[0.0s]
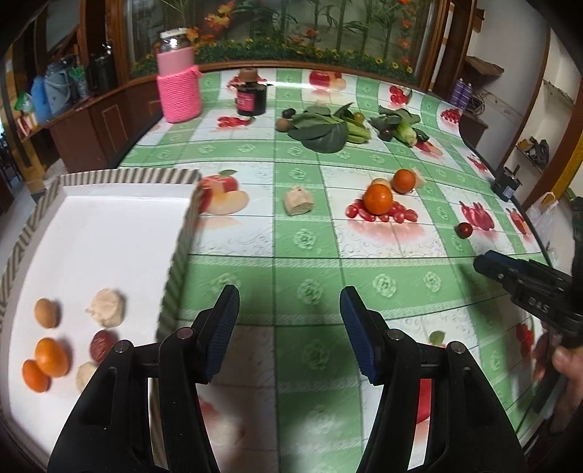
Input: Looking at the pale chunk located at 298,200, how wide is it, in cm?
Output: Roughly 2.7 centimetres
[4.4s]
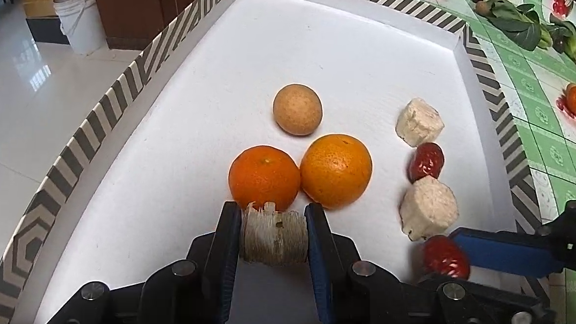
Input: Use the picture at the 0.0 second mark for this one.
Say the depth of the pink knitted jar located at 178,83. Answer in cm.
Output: Roughly 28.4 centimetres
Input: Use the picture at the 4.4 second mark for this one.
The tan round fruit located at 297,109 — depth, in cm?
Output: Roughly 15.0 centimetres
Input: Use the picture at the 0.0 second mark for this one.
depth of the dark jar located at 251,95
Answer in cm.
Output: Roughly 33.4 centimetres
